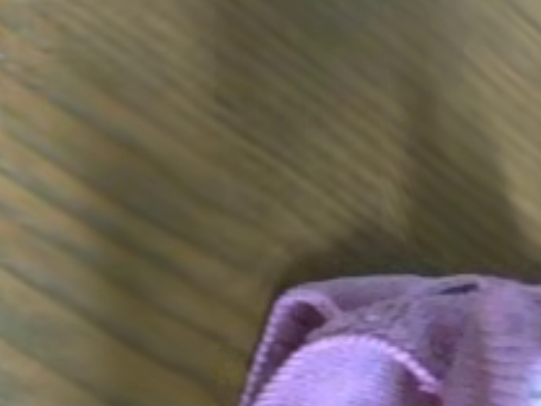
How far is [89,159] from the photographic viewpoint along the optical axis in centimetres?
21.9

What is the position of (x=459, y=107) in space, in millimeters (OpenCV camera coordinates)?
(61, -31, 267)

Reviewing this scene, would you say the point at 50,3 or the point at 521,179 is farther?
the point at 521,179

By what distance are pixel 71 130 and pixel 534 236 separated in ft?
0.50

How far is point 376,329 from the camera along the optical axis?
0.727ft

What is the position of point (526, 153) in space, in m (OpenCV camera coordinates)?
(0.087, -0.017, 0.276)

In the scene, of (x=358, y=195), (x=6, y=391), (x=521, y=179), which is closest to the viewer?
(x=6, y=391)

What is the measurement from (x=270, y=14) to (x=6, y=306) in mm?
106

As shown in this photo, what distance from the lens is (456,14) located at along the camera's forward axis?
26.9cm

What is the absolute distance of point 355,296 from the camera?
22.9 centimetres

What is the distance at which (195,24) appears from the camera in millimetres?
234

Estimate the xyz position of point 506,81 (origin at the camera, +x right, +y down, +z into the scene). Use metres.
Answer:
(0.079, -0.041, 0.275)

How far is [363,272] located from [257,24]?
0.08 metres

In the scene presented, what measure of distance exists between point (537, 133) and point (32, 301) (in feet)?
0.56

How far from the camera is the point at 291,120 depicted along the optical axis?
9.55 inches

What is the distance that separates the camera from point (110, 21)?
224 millimetres

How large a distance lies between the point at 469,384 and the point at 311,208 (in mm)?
67

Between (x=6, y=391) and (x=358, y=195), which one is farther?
(x=358, y=195)

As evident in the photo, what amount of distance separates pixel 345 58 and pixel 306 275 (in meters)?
0.07

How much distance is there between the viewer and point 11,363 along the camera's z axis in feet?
0.68

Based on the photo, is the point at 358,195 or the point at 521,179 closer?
the point at 358,195

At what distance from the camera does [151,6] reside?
22.9 centimetres

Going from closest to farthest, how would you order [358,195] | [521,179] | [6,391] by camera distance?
[6,391] → [358,195] → [521,179]
